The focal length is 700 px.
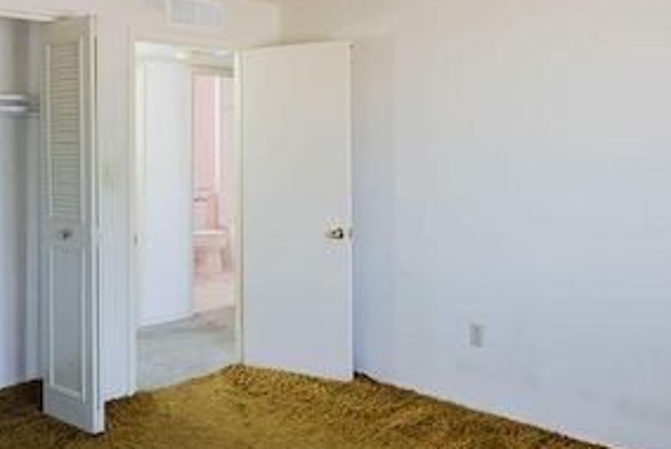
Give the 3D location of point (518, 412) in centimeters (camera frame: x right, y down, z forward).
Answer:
(92, 91, 359)

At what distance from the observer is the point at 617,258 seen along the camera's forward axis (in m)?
3.12

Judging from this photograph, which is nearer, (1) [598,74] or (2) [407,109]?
(1) [598,74]

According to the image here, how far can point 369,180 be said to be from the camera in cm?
412

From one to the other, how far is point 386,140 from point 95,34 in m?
1.66

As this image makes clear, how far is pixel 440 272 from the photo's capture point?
12.6ft

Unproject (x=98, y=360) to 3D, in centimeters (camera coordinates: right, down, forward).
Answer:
(-113, 63, 348)

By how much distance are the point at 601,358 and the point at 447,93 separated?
4.94 ft

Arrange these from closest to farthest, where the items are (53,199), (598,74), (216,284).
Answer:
(598,74), (53,199), (216,284)

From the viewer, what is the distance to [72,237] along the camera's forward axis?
356 centimetres

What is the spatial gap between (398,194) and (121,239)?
155cm

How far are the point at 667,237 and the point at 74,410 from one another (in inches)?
114

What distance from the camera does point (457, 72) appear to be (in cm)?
360

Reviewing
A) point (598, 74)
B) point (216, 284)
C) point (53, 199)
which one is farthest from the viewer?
point (216, 284)

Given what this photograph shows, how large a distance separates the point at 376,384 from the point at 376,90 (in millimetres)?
1691

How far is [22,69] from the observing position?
13.2 feet

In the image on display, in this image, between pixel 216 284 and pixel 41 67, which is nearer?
pixel 41 67

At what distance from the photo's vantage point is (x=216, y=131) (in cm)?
824

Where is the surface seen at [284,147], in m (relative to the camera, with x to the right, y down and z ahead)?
(-0.31, -0.49, 4.24)

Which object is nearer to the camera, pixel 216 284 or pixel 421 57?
pixel 421 57

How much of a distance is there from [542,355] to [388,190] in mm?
1225

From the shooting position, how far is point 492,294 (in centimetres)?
361

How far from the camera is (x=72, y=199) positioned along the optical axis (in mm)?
3533
